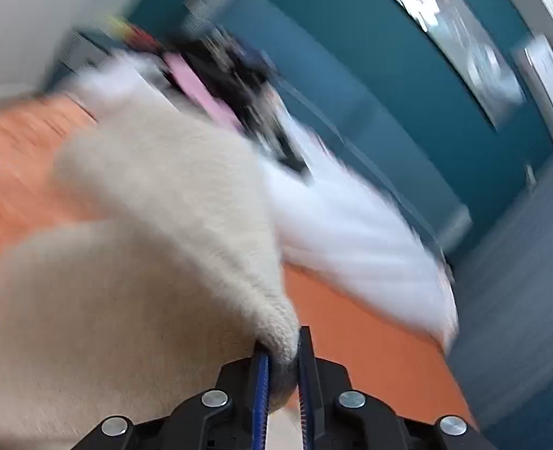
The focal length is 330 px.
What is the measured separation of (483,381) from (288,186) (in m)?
1.642

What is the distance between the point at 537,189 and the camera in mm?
1787

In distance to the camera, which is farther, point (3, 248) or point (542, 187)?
point (542, 187)

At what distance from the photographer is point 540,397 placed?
1.087 m

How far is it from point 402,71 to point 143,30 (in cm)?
147.1

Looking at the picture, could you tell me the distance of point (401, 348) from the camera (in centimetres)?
101.8

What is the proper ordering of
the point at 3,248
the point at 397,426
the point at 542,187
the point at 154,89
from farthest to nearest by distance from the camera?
1. the point at 542,187
2. the point at 154,89
3. the point at 3,248
4. the point at 397,426

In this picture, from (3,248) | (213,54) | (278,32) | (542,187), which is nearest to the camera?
(3,248)

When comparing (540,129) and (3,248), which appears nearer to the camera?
(3,248)

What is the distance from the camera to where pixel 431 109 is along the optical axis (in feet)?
5.518

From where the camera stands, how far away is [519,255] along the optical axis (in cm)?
170.9

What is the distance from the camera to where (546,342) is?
123.4cm

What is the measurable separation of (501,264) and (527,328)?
52.9cm

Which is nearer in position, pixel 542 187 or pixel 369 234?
pixel 369 234

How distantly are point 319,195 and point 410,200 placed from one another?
1.211 m

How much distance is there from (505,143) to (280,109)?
1.577 meters

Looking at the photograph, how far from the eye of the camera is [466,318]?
1854 millimetres

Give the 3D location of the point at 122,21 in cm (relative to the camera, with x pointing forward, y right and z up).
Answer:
(149.0, -88.9, 120.4)

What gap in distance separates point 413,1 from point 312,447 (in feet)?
6.643

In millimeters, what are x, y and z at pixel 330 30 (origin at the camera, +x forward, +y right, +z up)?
(1497, 274, 1029)

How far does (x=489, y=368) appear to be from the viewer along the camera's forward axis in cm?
148.1

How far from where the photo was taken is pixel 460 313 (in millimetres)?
1920

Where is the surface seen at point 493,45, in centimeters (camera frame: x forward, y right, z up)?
(146.7, 130.8, 114.2)
